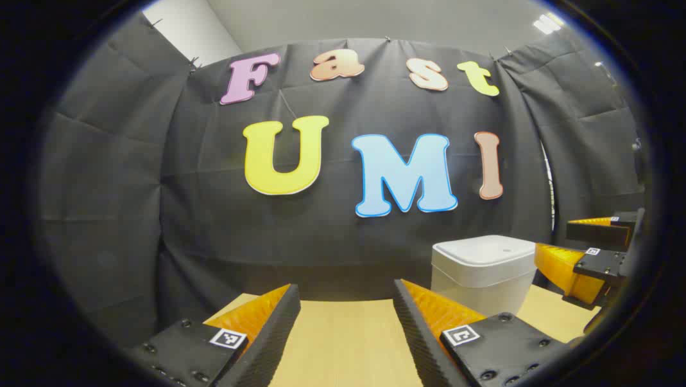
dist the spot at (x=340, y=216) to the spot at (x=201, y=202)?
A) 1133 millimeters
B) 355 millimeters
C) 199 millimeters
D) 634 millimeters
D
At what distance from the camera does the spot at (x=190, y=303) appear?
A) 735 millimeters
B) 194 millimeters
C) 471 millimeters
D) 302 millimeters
A
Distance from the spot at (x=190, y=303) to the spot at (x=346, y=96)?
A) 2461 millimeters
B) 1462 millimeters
B
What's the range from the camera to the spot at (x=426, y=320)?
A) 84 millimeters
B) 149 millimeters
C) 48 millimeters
A
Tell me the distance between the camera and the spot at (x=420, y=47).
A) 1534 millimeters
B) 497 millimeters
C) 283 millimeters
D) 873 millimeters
D
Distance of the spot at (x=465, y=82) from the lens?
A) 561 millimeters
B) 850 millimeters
B
